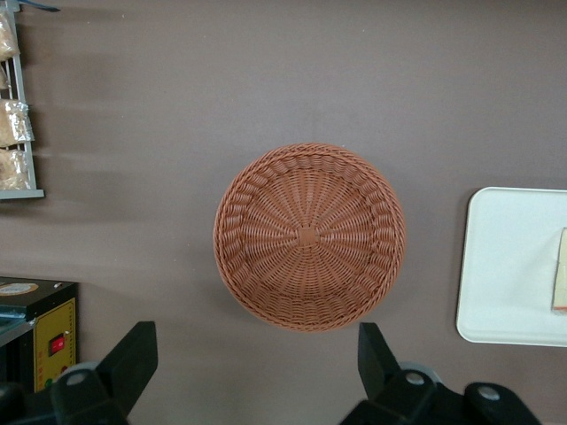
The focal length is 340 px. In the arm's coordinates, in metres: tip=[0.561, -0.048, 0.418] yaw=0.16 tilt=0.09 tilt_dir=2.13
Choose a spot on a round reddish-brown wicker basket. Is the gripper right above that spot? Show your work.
Round reddish-brown wicker basket: at (310, 227)
Going straight down, the gripper lands at: (286, 229)
Offset right in the picture ≈ 0.040 m
Offset up in the picture ≈ 0.002 m
Picture right, in the arm's axes = (cos(yaw), sin(yaw)) = (cos(0.16), sin(0.16)) = (0.987, 0.159)
Picture up, in the arm's axes = (-sin(yaw), cos(yaw)) = (-0.159, 0.987)
Move = offset right × picture right + offset up × picture up = 0.040 × (0.987, 0.159) + 0.002 × (-0.159, 0.987) = (0.039, 0.008) m
New position = tip + move = (0.561, -0.048) + (0.039, 0.008) = (0.600, -0.040) m
Distance to move = √(0.039² + 0.008²) = 0.040 m
Lined up (within 0.02 m)? 0.040 ≥ 0.02, so no
